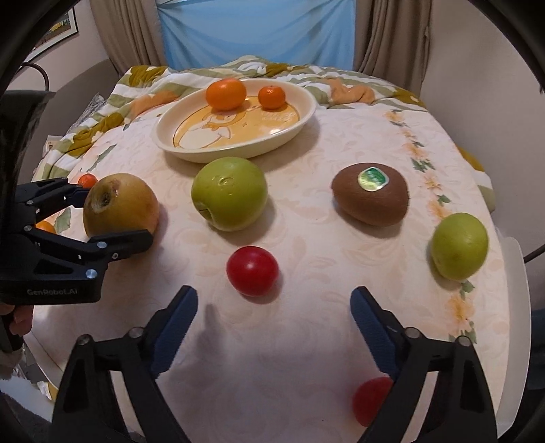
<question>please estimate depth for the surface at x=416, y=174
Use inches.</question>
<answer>7.4 inches.</answer>
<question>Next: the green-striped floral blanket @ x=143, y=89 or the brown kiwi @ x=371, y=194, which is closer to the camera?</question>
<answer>The brown kiwi.</answer>
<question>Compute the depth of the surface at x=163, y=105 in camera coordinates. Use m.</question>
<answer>0.629 metres.</answer>
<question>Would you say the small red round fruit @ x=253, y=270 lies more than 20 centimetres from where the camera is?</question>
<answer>No.</answer>
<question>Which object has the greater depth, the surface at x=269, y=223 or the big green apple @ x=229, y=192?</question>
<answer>The surface at x=269, y=223.</answer>
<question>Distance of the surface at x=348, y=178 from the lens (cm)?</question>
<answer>14.3 centimetres.</answer>
